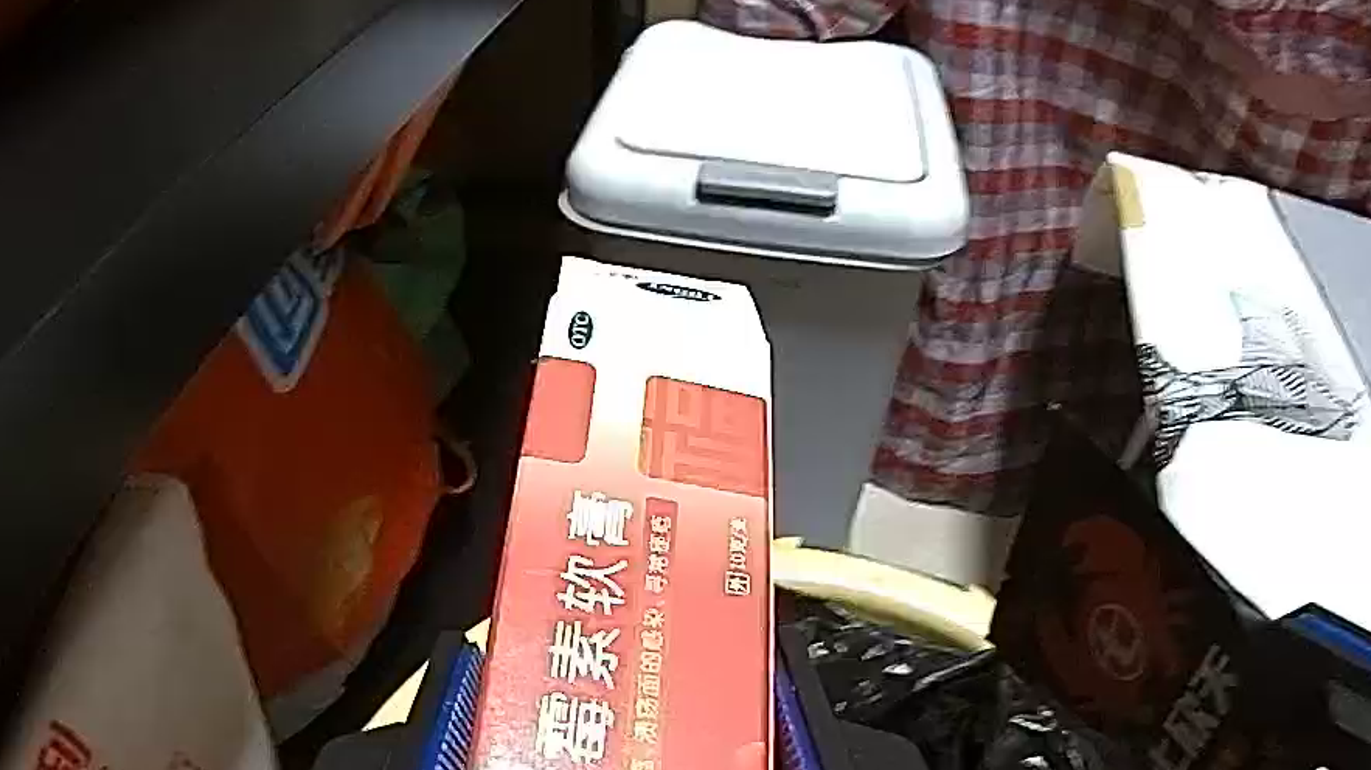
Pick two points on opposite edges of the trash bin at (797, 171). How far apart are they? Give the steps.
Actual size ~ 18.2 cm
Edge pixels: (566, 182), (914, 317)
Size in the image = sqrt((914 - 566)**2 + (317 - 182)**2) = 373 px
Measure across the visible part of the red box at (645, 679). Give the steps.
Actual size ~ 3.3 cm
Edge pixels: (487, 654), (769, 700)
Size in the image = sqrt((769 - 487)**2 + (700 - 654)**2) = 286 px
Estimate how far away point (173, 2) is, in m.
0.27
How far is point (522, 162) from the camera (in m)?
0.68
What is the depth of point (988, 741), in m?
0.28
